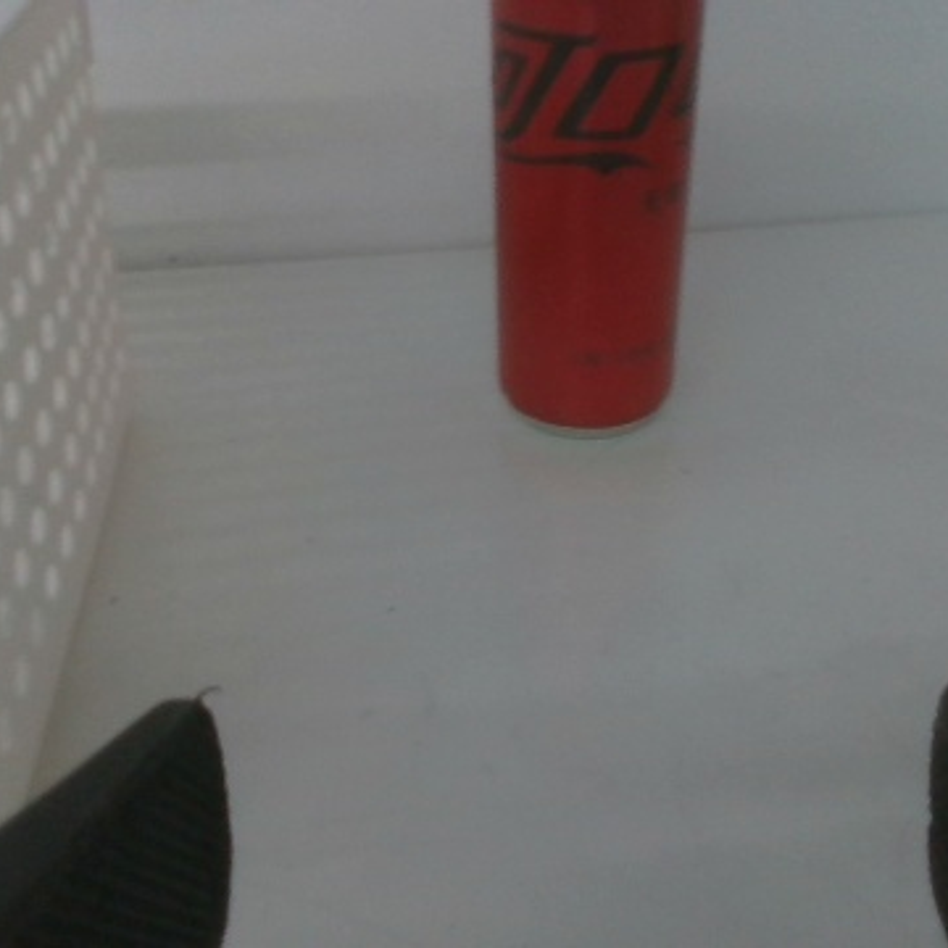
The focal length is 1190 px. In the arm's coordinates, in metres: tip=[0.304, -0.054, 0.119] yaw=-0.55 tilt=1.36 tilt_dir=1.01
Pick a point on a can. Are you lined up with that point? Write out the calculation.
Can: at (596, 214)
Where the gripper would land, going straight down: below the picture
Gap right in the picture: about 0.015 m
Gap up in the picture: about 0.219 m
Picture right, in the arm's axes = (cos(yaw), sin(yaw)) = (cos(-0.55), sin(-0.55)) = (0.853, -0.523)
Picture up, in the arm's axes = (-sin(yaw), cos(yaw)) = (0.523, 0.853)
Move = gap right * picture right + gap up * picture up = 0.015 * (0.853, -0.523) + 0.219 * (0.523, 0.853) = (0.127, 0.179) m
Target = tip + move = (0.304, -0.054) + (0.127, 0.179) = (0.431, 0.125) m
Distance to move = sqrt(0.127^2 + 0.179^2) = 0.219 m
Lined up (within 0.02 m)? 0.219 >= 0.02, so no
